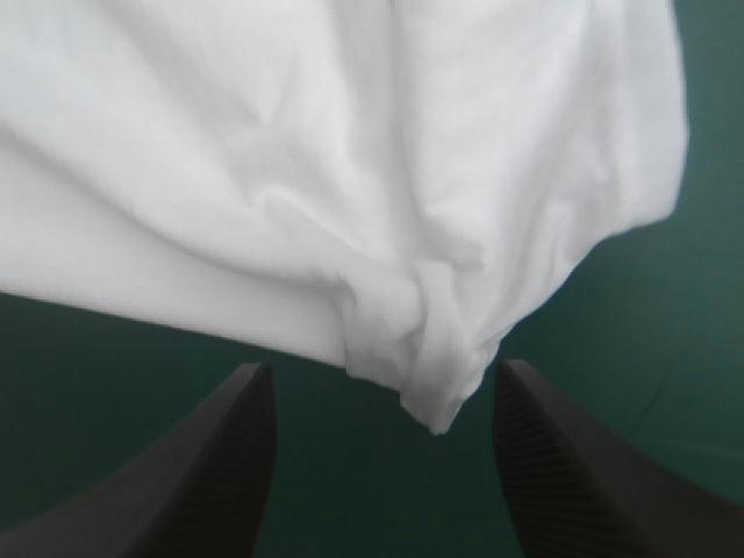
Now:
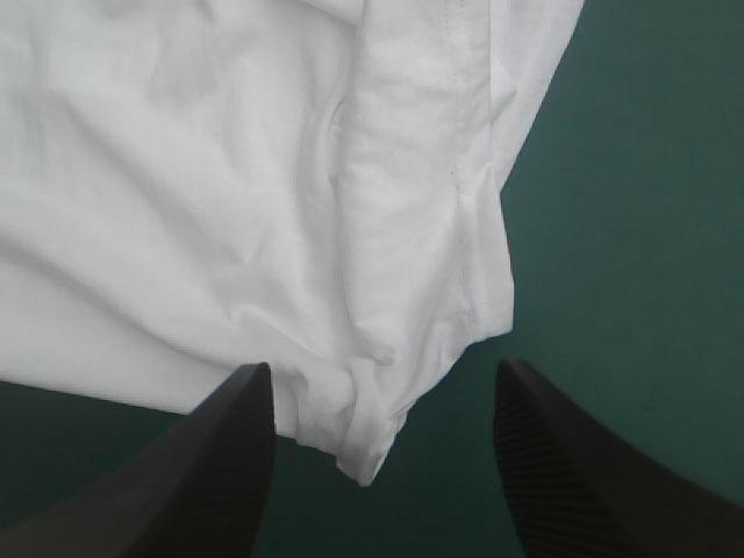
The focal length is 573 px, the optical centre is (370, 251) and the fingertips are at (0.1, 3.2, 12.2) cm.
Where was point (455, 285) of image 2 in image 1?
[585, 142]
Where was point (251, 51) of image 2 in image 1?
out of view
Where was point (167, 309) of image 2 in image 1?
[166, 194]
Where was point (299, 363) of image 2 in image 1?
[344, 269]
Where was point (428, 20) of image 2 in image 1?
out of view
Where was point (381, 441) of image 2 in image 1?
[463, 380]
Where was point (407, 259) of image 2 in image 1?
[504, 103]
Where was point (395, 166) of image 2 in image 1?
out of view
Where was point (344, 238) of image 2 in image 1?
[405, 73]
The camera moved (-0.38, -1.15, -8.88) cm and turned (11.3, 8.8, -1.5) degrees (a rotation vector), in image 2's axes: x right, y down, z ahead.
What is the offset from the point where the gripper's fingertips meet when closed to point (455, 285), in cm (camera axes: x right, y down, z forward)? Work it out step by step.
In image 1: (585, 142)
Lens distortion: small
Without the rotation = (585, 142) rotated by (-11.3, -8.8, 1.5) degrees = (488, 263)
Disparity in x = 488 - 455 = 33 px
Pixels from centre = 488 - 370 = 118 px
Depth = (focal length * move right - pixels from centre * move ahead) / disparity = (573 * (-0.38) - 118 * (-8.88)) / 33 = (-217.74 - (-1047.84)) / 33 = 830.1 / 33 = 25.2 cm
Right of the camera = (x - centre x) * depth / focal length = (455 - 370) * 25.2 / 573 = 3.7 cm
Down from the camera = (y - centre y) * depth / focal length = (285 - 251) * 25.2 / 573 = 1.5 cm
From the fingertips = (right, down, depth) - fingertips = (3.7, 1.5, 25.2) - (0.1, 3.2, 12.2) = (3.6, -1.7, 13.0) cm
Between the fingers? no
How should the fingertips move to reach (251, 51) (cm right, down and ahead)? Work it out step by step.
In image 1: out of view, so can't triangulate
Depth by eye: about 28.3 cm
Right of the camera = (x - centre x) * depth / focal length = (251 - 370) * 28.3 / 573 = -5.9 cm
Down from the camera = (y - centre y) * depth / focal length = (51 - 251) * 28.3 / 573 = -9.9 cm
From the fingertips = (right, down, depth) - fingertips = (-5.9, -9.9, 28.3) - (0.1, 3.2, 12.2) = (-6.0, -13.1, 16.1) cm
Between the fingers? no
